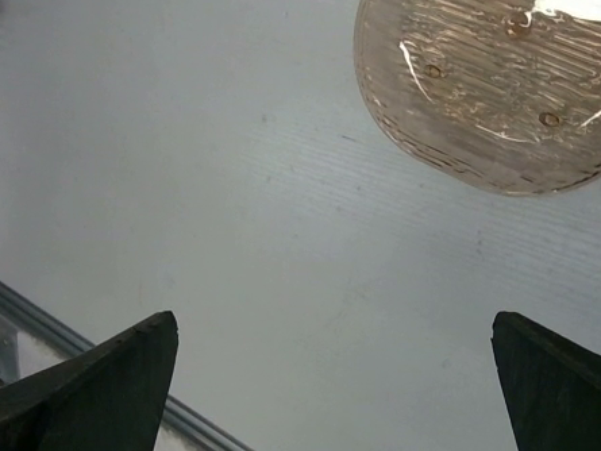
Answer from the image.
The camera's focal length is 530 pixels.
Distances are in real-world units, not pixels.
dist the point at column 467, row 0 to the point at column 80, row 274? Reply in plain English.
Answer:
The vector from the point at column 467, row 0 to the point at column 80, row 274 has a length of 41.7 cm.
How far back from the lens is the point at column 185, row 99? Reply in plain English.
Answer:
The distance from the camera to the point at column 185, row 99 is 38.1 cm.
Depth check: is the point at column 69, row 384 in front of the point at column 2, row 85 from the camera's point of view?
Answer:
Yes
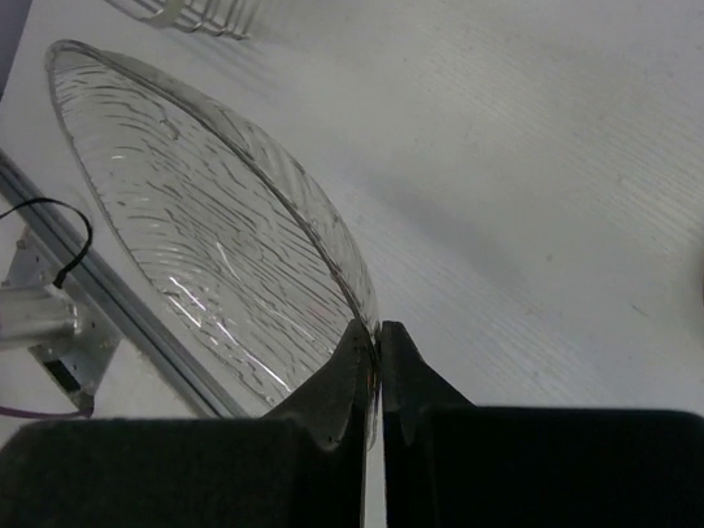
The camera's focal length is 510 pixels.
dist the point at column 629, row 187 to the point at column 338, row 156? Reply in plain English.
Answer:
The vector from the point at column 629, row 187 to the point at column 338, row 156 has a length of 21.0 cm.
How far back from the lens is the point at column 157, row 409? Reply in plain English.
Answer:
The distance from the camera to the point at column 157, row 409 is 51.1 cm.
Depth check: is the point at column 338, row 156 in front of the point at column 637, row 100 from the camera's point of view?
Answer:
No
